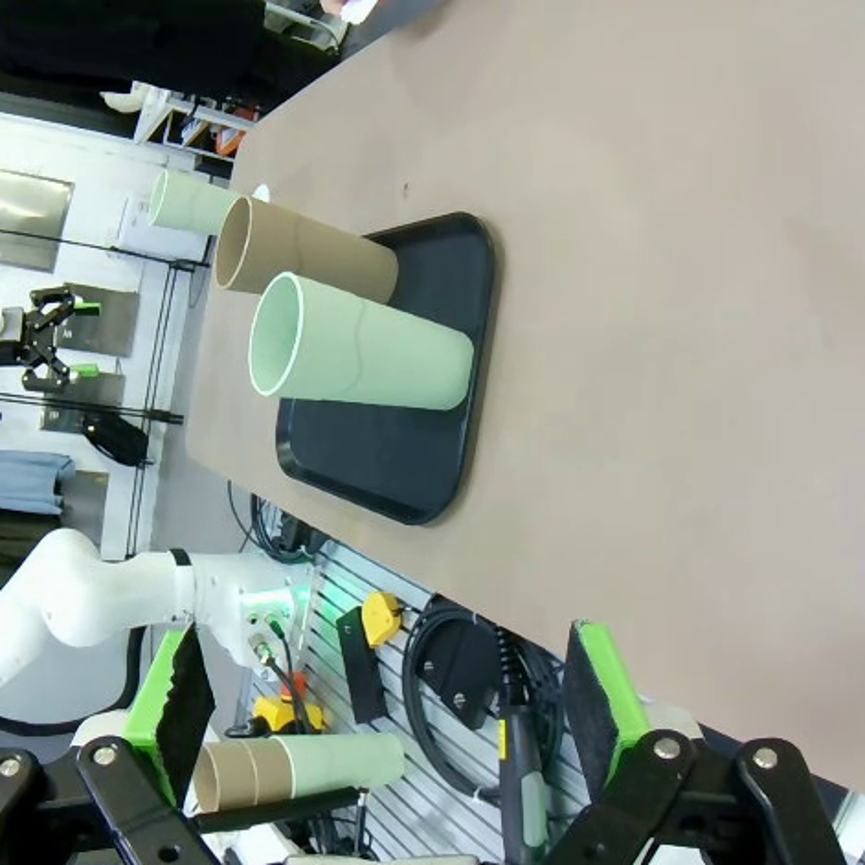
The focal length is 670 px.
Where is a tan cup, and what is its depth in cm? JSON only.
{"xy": [269, 239], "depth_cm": 53.2}
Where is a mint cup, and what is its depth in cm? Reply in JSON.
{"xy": [325, 344], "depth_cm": 42.9}
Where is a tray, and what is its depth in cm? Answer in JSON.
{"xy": [392, 460], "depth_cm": 60.0}
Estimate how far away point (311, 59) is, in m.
2.199
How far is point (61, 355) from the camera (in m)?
3.823
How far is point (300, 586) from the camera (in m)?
1.001
